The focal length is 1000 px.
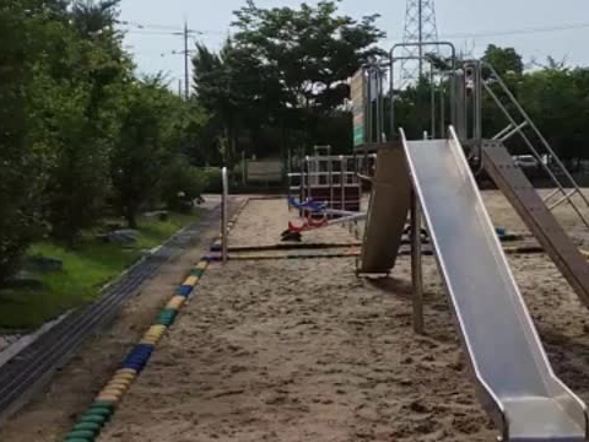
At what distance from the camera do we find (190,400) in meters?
6.87

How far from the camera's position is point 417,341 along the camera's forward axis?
9.13m

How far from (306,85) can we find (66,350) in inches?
1790

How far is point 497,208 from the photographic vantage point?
31698 millimetres

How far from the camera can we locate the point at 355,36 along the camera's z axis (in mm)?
53210

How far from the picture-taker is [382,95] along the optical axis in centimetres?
1179

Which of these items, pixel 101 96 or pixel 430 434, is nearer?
pixel 430 434

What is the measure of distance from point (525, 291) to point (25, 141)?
20.4 feet

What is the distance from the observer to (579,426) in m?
5.48

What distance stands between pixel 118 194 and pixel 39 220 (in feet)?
35.8

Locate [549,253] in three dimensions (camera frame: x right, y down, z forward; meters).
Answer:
(2.45, 0.31, 9.76)

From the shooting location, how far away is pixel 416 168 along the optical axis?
8.93 meters

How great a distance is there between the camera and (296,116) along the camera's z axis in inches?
2072

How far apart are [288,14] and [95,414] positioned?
49.1 m

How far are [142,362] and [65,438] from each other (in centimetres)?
223

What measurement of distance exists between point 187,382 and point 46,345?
2.14 metres

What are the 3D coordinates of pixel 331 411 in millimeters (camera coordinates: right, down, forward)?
(242, 1238, 6528)

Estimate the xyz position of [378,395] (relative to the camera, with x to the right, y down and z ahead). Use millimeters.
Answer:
(580, 1208, 6962)

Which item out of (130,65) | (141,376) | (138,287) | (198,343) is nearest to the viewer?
(141,376)

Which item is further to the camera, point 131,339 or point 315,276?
point 315,276

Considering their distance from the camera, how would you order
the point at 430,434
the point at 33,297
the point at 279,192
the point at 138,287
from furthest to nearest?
the point at 279,192
the point at 138,287
the point at 33,297
the point at 430,434

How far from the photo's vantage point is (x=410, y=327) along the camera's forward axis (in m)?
9.99

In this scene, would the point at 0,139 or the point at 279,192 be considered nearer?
the point at 0,139
